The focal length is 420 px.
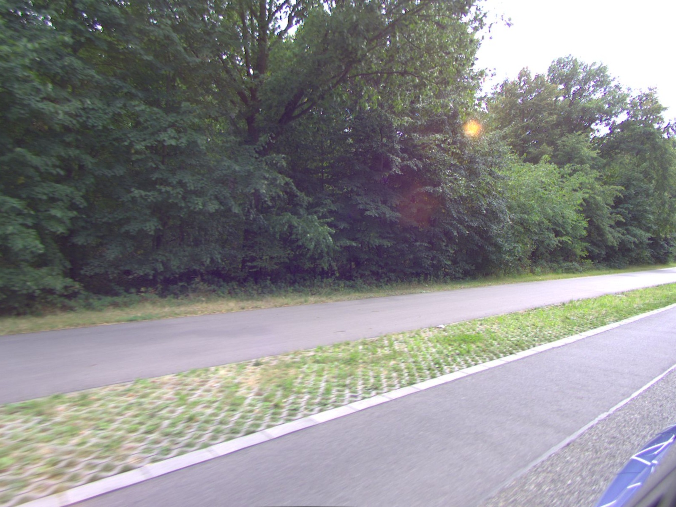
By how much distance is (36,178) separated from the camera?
9.54 m

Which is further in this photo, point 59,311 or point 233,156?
point 233,156

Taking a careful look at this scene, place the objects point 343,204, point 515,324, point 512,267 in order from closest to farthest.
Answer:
point 515,324, point 343,204, point 512,267

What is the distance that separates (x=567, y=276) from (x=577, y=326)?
14.9 metres

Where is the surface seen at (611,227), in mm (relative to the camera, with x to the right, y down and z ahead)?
(20165, -1832, 32636)

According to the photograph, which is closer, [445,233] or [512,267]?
[445,233]

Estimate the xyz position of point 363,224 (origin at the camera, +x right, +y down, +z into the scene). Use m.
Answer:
(0.92, -1.02, 15.67)

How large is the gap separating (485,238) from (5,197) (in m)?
18.2

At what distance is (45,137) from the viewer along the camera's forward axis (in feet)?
31.1

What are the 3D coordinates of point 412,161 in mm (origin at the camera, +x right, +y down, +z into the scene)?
(2650, -3190, 15260)

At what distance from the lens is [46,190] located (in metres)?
8.39

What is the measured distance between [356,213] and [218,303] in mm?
7097

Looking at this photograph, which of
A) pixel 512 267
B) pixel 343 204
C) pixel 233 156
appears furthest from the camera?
pixel 512 267

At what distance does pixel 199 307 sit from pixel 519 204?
17582 mm

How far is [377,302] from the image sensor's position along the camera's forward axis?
11191 millimetres

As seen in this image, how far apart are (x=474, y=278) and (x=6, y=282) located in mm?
16634

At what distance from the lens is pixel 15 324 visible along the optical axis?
7.04m

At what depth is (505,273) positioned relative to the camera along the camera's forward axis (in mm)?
20684

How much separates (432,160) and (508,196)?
20.0 feet

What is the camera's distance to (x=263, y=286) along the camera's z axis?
12.6m

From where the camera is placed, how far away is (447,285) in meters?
15.9

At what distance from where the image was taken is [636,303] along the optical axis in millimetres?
12387

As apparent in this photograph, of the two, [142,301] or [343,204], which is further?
[343,204]
